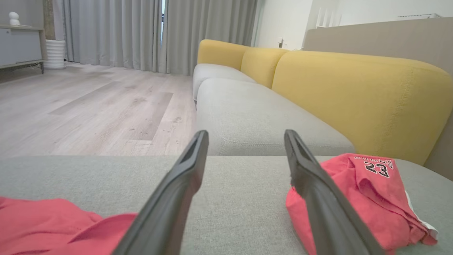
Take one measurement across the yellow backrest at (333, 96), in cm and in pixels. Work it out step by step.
Real size ~ 110.2 cm
Edge pixels: (272, 85), (447, 118)
Apparent size = sqrt((447 - 272)**2 + (118 - 85)**2) = 178 px
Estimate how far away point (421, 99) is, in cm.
64.7
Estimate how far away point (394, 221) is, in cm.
23.5
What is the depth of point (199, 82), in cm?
169.8
